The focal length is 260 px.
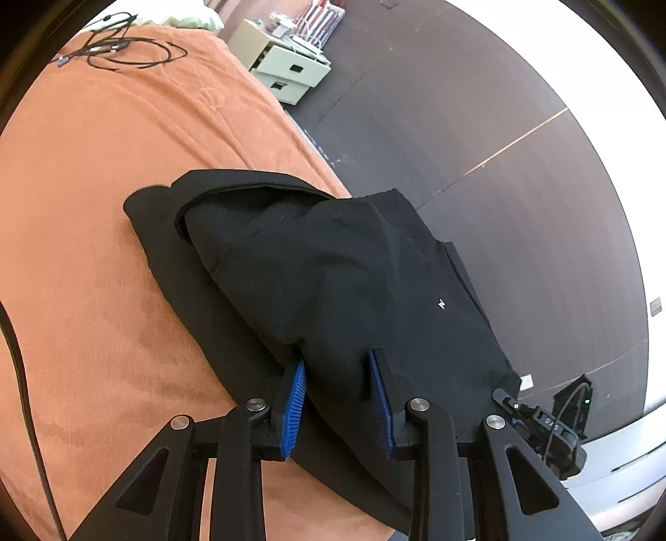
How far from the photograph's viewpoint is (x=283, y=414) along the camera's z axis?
0.237ft

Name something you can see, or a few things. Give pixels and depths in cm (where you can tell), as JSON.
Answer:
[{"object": "orange towelling bedspread", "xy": [124, 232], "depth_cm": 14.1}, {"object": "pale two-drawer cabinet", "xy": [287, 67]}]

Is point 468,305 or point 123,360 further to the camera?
point 468,305

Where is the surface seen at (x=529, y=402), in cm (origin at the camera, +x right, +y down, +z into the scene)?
(115.0, 68.5, 106.0)

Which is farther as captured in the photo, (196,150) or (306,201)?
(196,150)

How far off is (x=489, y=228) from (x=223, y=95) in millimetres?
1049

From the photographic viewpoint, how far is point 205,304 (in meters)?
0.15

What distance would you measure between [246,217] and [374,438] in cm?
13.9

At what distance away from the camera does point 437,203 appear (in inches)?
39.85

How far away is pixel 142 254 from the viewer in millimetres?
147

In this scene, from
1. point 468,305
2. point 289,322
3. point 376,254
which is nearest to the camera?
point 289,322

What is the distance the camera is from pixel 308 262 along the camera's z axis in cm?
11.9

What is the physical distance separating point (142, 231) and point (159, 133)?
0.14m

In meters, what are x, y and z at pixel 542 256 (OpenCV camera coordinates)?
(0.887, -0.130, 0.820)

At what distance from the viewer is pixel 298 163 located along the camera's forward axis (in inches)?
12.08

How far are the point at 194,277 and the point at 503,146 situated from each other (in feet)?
3.69

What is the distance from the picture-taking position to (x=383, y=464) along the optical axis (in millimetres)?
125

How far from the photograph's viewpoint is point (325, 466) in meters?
0.15
